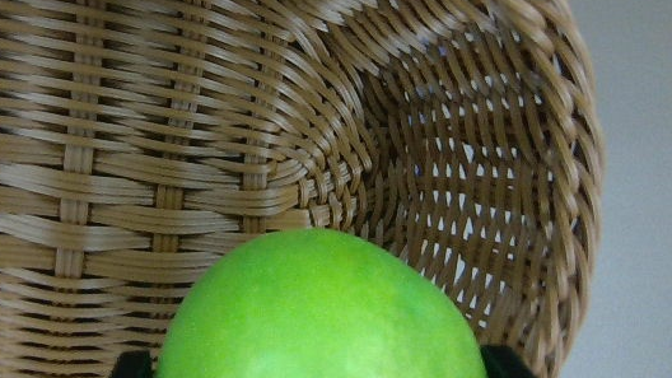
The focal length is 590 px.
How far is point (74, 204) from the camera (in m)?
0.20
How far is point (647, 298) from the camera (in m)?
0.30
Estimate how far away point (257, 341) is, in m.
0.14
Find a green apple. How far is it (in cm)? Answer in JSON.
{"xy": [312, 348], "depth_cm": 13.4}
